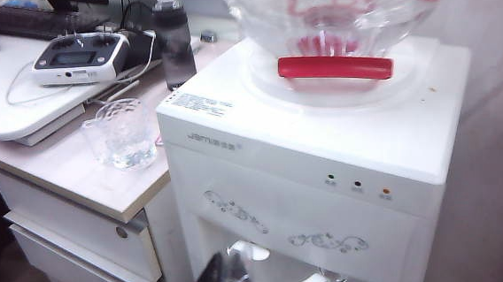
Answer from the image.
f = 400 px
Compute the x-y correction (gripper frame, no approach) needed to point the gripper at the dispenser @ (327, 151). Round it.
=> Right: 6 centimetres, down: 14 centimetres.
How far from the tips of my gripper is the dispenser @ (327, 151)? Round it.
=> 27 centimetres.
